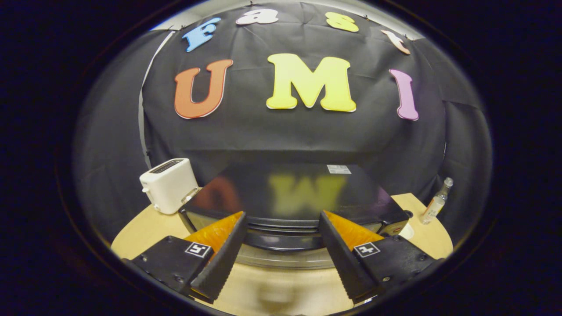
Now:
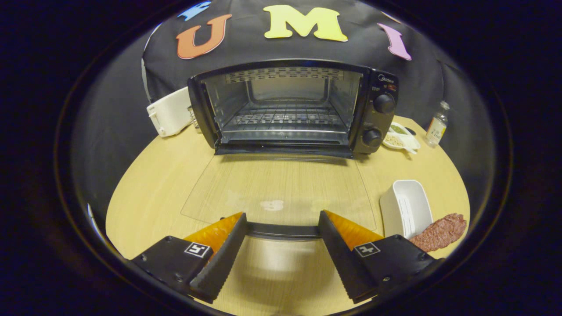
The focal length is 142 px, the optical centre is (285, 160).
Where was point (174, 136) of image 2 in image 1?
[170, 215]
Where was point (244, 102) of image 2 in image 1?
hidden
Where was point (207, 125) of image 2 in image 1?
hidden
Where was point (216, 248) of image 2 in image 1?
on the gripper
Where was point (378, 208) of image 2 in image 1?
out of view
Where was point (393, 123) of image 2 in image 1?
hidden
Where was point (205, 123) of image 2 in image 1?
hidden
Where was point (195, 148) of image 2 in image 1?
hidden
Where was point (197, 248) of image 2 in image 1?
on the gripper
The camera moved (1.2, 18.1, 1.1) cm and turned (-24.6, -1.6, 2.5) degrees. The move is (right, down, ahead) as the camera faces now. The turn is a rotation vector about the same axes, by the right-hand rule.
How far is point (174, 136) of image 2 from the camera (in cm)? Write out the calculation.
In image 1: (170, 215)
Lens distortion: too large to triangulate
Estimated depth ≈ 38.2 cm
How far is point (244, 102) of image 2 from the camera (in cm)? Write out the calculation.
In image 1: hidden, so can't triangulate
Estimated depth ≈ 35.0 cm
